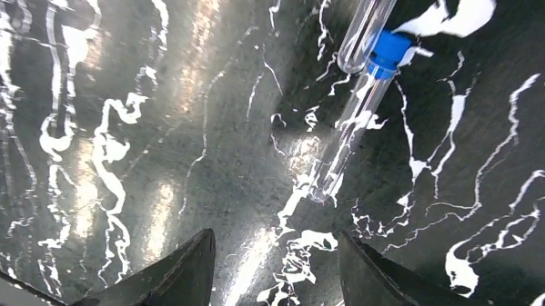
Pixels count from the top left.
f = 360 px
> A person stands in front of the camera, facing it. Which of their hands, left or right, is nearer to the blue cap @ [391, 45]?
left
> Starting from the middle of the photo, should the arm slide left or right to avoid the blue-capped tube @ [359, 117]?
left
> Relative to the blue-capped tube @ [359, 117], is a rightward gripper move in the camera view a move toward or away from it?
toward
